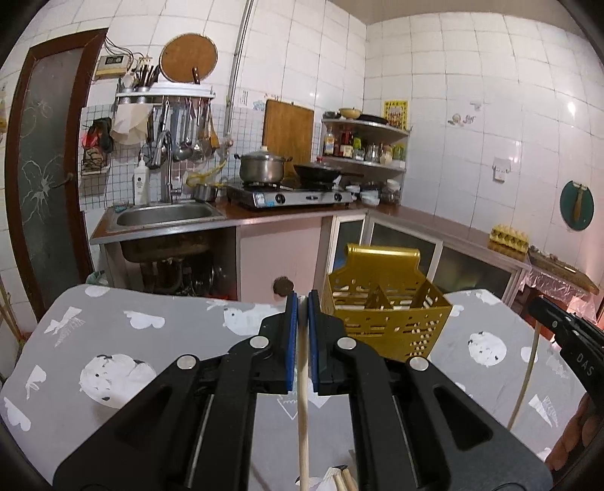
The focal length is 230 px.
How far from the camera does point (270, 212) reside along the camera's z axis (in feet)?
3.57

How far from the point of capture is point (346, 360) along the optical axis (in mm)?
66

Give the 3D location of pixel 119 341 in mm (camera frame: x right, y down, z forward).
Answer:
(-272, 151, 243)

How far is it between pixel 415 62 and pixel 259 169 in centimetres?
175.8

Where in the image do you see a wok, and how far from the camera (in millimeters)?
(321, 172), 1377 millimeters

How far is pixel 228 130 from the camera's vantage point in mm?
1266

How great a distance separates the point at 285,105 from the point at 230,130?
0.47 m

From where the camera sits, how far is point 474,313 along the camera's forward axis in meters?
0.41

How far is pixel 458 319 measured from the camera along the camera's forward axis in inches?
15.35

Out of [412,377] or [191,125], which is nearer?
[412,377]

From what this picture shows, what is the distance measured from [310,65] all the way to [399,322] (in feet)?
6.43

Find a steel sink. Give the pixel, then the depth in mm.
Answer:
(166, 215), 939 mm

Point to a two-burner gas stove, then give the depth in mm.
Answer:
[293, 196], 1178 mm

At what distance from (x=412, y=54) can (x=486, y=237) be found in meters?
1.71

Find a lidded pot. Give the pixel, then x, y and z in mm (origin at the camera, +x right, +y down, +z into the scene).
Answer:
[262, 166], at (-200, -380, 1150)

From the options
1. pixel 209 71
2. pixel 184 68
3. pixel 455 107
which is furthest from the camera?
pixel 455 107

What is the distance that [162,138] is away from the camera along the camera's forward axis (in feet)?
2.80

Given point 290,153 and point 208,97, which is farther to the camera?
point 290,153

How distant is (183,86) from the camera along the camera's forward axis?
996mm

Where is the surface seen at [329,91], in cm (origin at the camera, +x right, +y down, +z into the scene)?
(24.0, -128.2, 170.2)

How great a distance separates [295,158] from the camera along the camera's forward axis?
65.68 inches
